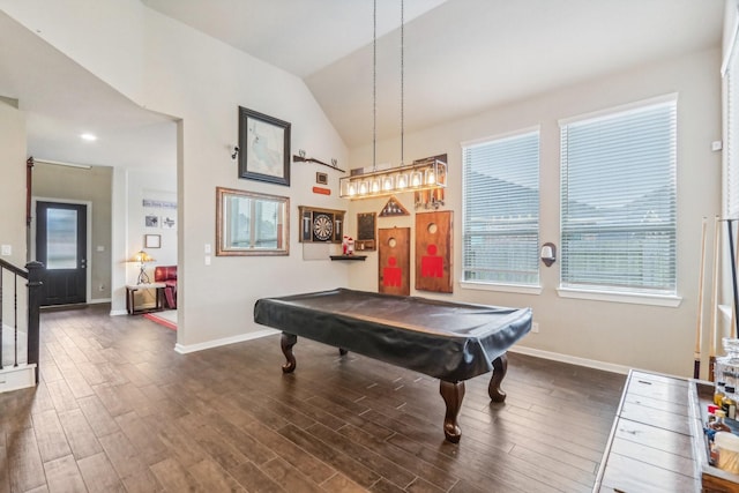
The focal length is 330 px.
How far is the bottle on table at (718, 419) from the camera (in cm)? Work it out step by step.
Edges: (708, 426), (729, 426)
Actual size: about 9.4 cm
Size in pixels = 729 - 708 = 21 px
Distance = focal length * actual size / size in pixels = 330 * 9.4 / 21 = 147.7 cm
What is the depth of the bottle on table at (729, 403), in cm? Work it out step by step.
Edges: (729, 387), (729, 418)
Actual size: about 13.8 cm
Size in pixels = 418 - 387 = 31 px
Distance = focal length * actual size / size in pixels = 330 * 13.8 / 31 = 146.9 cm
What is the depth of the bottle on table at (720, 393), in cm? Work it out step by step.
Edges: (721, 382), (718, 406)
Actual size: about 11.7 cm
Size in pixels = sqrt((721 - 718)^2 + (406 - 382)^2) = 24 px
Distance = focal length * actual size / size in pixels = 330 * 11.7 / 24 = 160.9 cm
